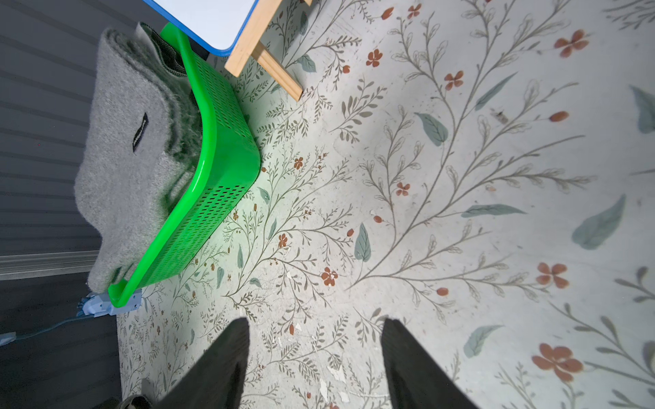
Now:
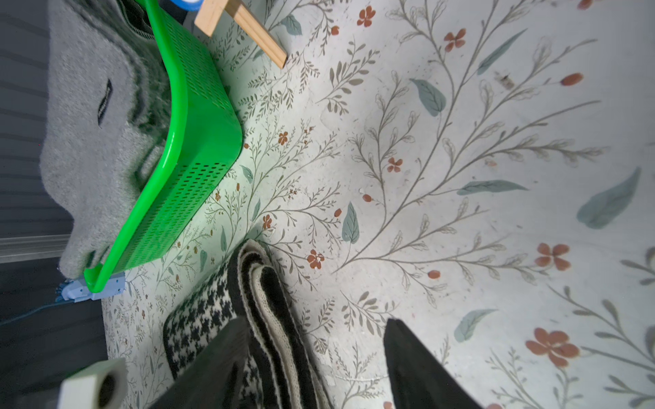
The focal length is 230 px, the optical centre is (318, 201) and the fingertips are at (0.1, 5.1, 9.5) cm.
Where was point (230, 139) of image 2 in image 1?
[249, 164]
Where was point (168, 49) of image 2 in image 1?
[199, 87]
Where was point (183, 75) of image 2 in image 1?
[212, 110]
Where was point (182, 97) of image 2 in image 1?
[212, 129]
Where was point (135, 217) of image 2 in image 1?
[163, 235]
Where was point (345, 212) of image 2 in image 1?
[357, 232]
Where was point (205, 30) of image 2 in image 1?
[233, 72]
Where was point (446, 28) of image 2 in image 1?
[446, 70]
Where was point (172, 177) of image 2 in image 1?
[199, 199]
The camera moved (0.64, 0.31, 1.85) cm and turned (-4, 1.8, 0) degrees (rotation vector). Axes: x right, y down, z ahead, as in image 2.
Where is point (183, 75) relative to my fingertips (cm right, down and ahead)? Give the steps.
Same point in image 1: (212, 110)
Lens distortion: small
Without the rotation = (212, 110) rotated by (4, -1.8, 0) degrees = (200, 89)
Disparity in x = 200 - 183 = 17 px
Pixels from centre = 200 - 318 = -118 px
Depth = (focal length · move right - pixels from centre · move ahead) / disparity = (230 · 0.64 - (-118) · 1.85) / 17 = (147.2 - (-218.3)) / 17 = 365.5 / 17 = 21.5 cm
Right of the camera ≈ -12.7 cm
Down from the camera ≈ -11.0 cm
Offset = (right, down, depth) - fingertips = (-12.7, -11.0, 21.5) - (0.1, 5.1, 9.5) = (-12.8, -16.1, 12.0) cm
Would closing now pinch that exact spot? no
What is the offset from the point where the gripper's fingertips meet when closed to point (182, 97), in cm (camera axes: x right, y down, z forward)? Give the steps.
Same point in image 1: (212, 129)
Lens distortion: small
Without the rotation = (212, 129) rotated by (4, -1.8, 0) degrees = (200, 110)
Disparity in x = 200 - 182 = 18 px
Pixels from centre = 200 - 318 = -118 px
Depth = (focal length · move right - pixels from centre · move ahead) / disparity = (230 · 0.64 - (-118) · 1.85) / 18 = (147.2 - (-218.3)) / 18 = 365.5 / 18 = 20.3 cm
Right of the camera ≈ -12.0 cm
Down from the camera ≈ -8.5 cm
Offset = (right, down, depth) - fingertips = (-12.0, -8.5, 20.3) - (0.1, 5.1, 9.5) = (-12.1, -13.6, 10.8) cm
Would closing now pinch that exact spot? no
